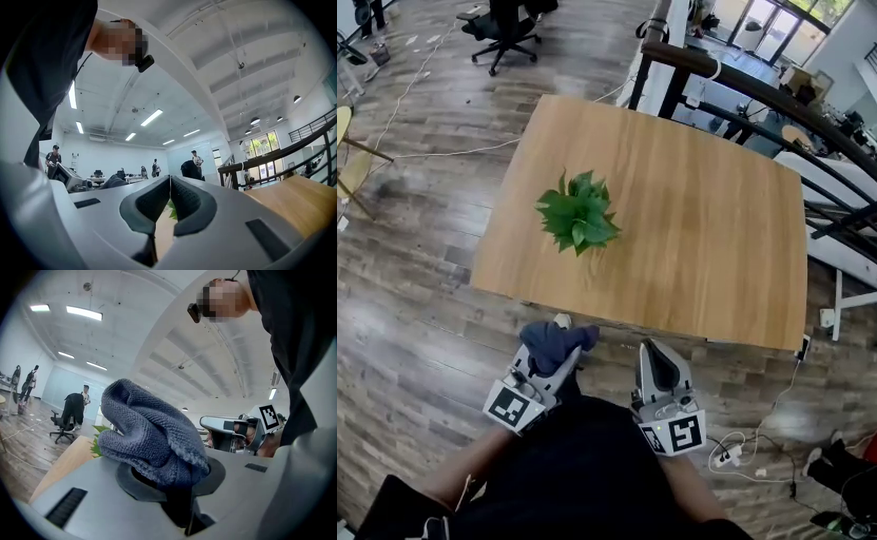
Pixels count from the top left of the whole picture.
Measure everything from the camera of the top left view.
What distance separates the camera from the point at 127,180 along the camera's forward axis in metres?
2.645

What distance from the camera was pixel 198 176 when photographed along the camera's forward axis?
6.643 ft

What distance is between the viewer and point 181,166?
203.3 cm

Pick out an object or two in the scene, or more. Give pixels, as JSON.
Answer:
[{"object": "plant", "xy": [173, 212]}]
